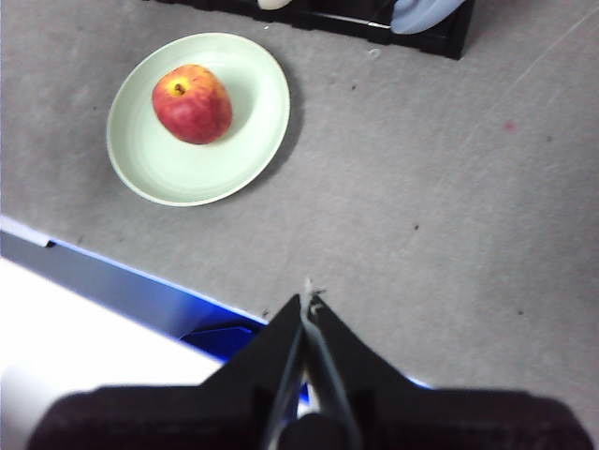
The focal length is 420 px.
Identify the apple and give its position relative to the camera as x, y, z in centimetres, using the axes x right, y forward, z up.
(-10.8, 39.2, 11.5)
